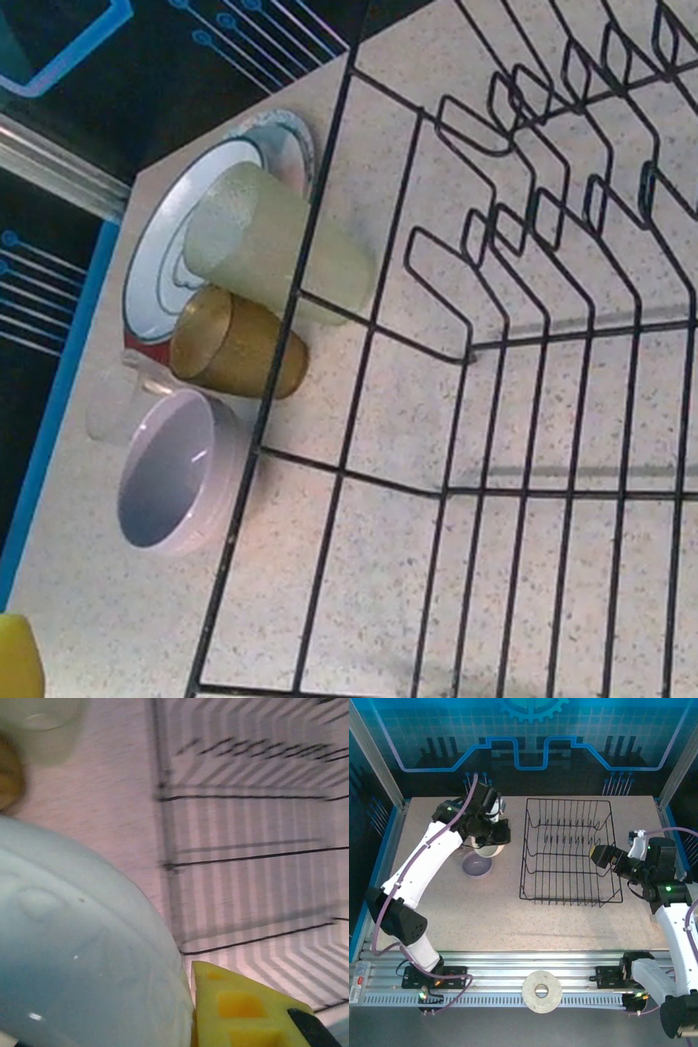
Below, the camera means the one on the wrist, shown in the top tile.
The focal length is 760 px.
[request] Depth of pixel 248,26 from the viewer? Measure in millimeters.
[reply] Its depth is about 691 millimeters.
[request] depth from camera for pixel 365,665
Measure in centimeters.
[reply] Looks like 41.8 centimeters.
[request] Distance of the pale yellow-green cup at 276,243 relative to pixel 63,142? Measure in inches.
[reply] roughly 22.0 inches
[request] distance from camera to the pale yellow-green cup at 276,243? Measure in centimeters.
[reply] It's 47.6 centimeters away.
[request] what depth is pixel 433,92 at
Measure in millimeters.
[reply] Estimated at 573 millimeters.
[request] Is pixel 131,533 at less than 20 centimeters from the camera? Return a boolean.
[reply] false
